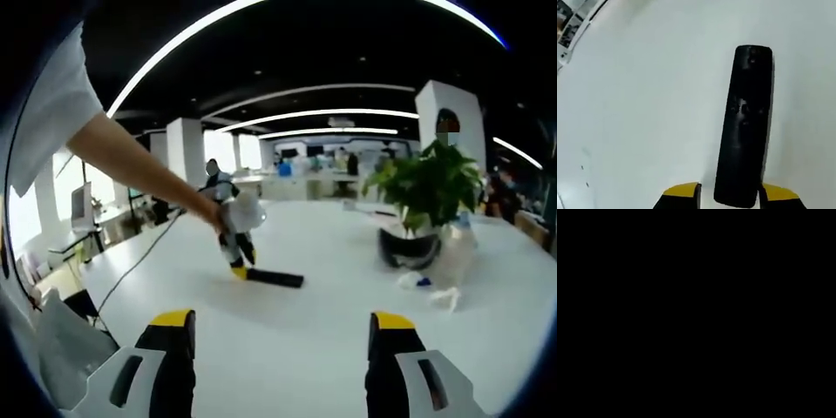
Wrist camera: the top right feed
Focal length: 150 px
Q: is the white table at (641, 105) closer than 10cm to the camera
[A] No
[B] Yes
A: [A] No
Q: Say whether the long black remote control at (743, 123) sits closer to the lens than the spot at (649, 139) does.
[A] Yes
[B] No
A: [A] Yes
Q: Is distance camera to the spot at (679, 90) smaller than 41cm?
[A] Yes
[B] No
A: [A] Yes
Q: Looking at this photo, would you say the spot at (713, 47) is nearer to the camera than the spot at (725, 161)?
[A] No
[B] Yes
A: [A] No
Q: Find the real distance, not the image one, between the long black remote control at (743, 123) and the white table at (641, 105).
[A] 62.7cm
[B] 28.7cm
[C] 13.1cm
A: [C] 13.1cm
